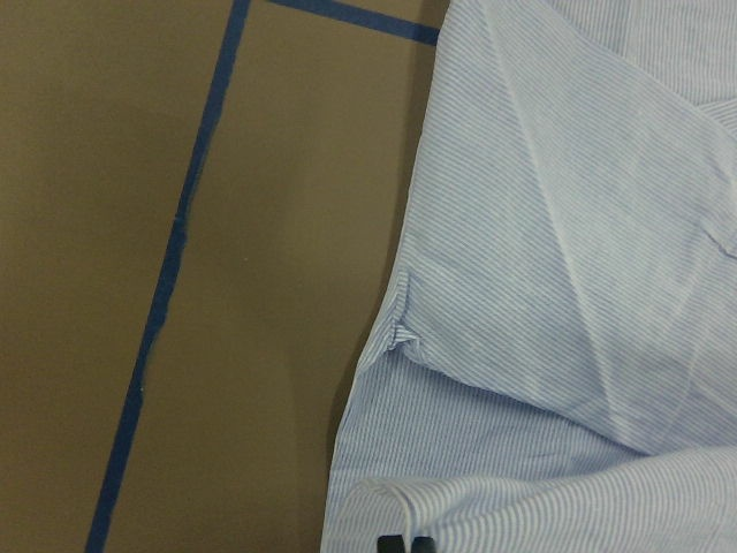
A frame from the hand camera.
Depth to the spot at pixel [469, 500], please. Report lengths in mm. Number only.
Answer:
216
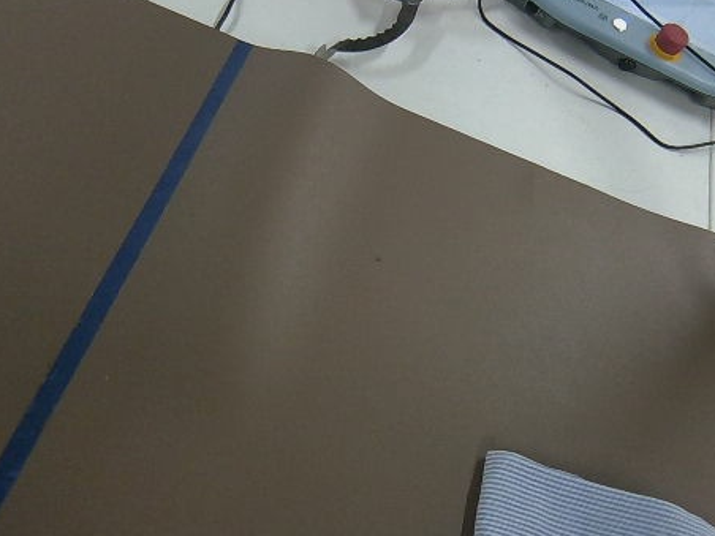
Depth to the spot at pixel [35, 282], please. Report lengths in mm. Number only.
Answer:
352
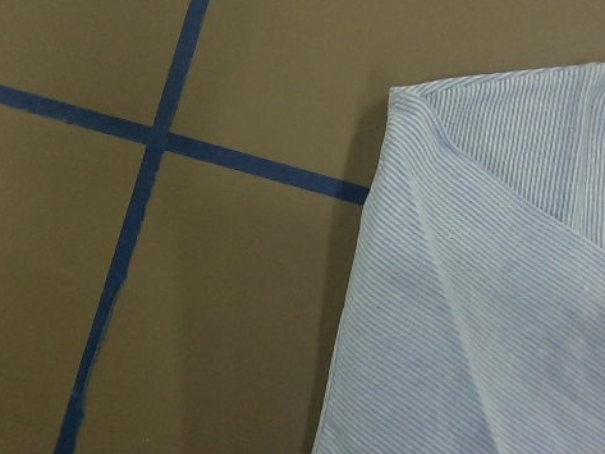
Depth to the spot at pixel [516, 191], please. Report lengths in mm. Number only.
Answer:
318
